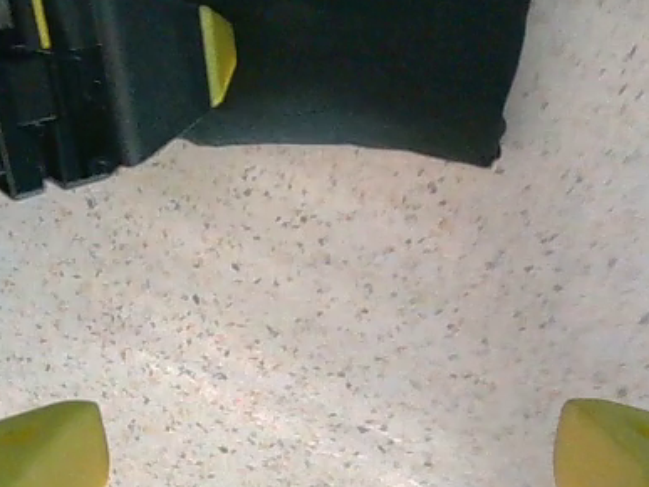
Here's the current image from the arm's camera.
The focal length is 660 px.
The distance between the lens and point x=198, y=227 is 12 inches.
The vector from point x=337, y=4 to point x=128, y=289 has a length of 7 inches.
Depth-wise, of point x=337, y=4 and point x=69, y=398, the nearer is point x=337, y=4.
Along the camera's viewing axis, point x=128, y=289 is 13 inches out.
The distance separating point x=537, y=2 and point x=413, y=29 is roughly 2 inches.
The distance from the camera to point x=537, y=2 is 10 inches.
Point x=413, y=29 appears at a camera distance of 10 inches.
